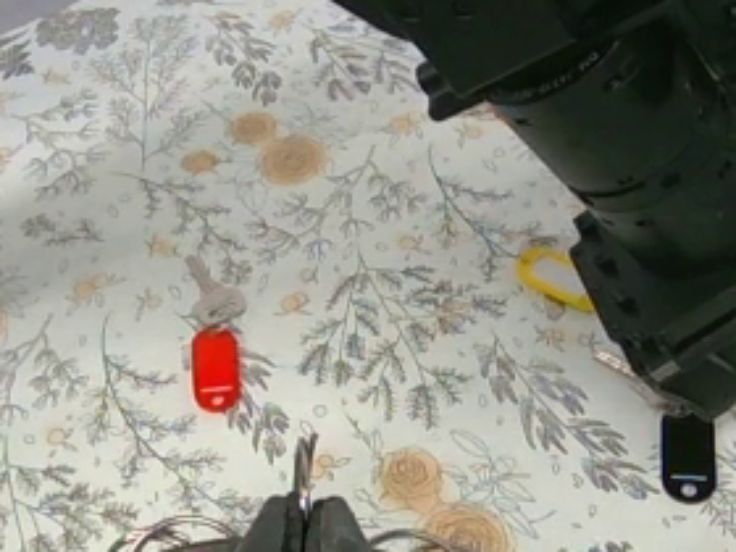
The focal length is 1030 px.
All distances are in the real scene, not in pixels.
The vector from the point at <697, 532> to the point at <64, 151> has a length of forty-two centimetres.
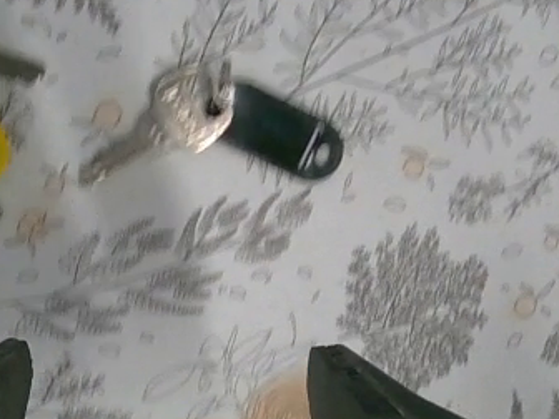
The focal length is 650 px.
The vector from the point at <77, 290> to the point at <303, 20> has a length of eleven centimetres.
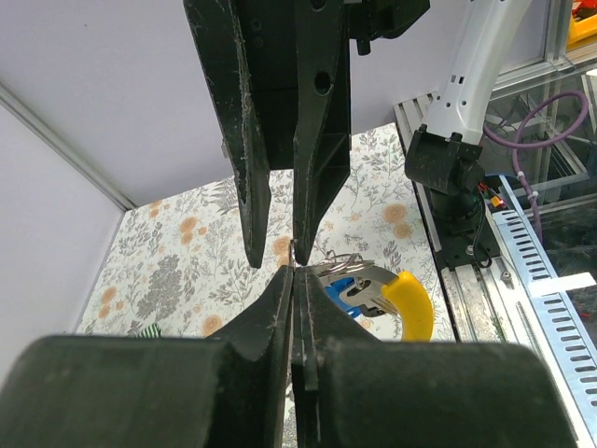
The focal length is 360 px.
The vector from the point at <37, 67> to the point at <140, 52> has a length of twenty-one centimetres.
